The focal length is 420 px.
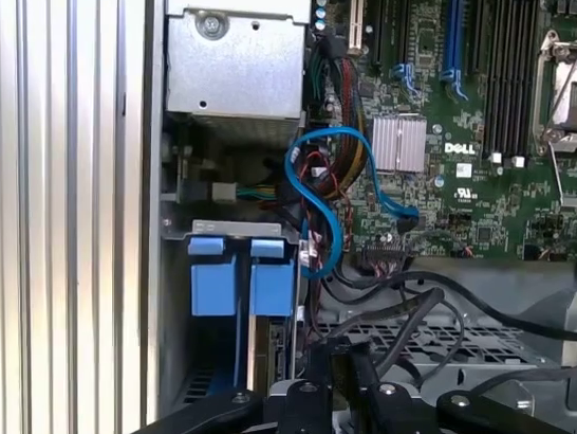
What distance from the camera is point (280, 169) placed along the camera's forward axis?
1.069ft

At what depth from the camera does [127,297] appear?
35.8 centimetres

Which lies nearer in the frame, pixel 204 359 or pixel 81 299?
pixel 204 359

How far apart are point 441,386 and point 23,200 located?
0.355 m

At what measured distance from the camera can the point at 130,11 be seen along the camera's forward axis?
1.151 feet

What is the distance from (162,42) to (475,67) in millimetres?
254

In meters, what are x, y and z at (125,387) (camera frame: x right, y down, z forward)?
(-0.142, 0.149, 0.362)

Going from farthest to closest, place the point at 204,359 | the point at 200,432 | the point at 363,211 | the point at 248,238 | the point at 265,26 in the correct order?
the point at 363,211
the point at 204,359
the point at 248,238
the point at 265,26
the point at 200,432

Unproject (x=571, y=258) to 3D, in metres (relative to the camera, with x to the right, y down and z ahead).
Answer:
(0.247, 0.036, 0.354)

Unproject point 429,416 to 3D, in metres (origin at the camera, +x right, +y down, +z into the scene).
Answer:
(0.032, 0.046, 0.093)

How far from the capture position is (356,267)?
35.2cm

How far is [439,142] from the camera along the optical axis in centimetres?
34.5

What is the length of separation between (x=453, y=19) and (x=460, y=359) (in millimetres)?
261

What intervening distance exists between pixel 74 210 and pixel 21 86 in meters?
0.107

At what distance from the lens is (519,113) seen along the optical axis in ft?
1.133

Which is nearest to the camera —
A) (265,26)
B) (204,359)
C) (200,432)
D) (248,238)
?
(200,432)

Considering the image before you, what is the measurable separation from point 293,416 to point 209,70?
15.7 centimetres

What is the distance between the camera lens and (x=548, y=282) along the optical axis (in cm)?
36.9

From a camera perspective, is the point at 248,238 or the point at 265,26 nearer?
the point at 265,26

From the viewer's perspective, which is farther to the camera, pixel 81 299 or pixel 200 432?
pixel 81 299

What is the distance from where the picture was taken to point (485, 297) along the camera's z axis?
1.208 feet

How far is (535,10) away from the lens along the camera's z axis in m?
0.341

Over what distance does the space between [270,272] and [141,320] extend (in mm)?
200
